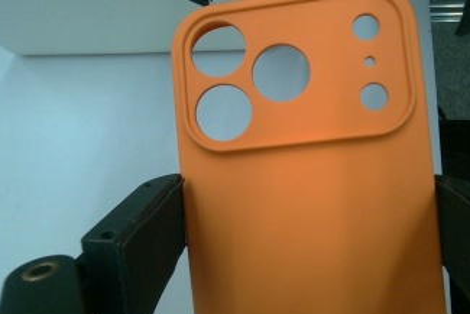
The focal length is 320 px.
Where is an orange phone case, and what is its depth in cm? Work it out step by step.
Location: (315, 264)
Edges: (184, 188), (432, 165)
Span in the image = sqrt((432 - 184)^2 + (188 - 165)^2) = 249 px
Actual span ≈ 6.8 cm
Distance = focal length * actual span / span in the image = 320 * 6.8 / 249 = 8.7 cm
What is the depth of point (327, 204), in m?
0.085
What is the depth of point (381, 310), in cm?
8.4
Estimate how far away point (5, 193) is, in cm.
23.2
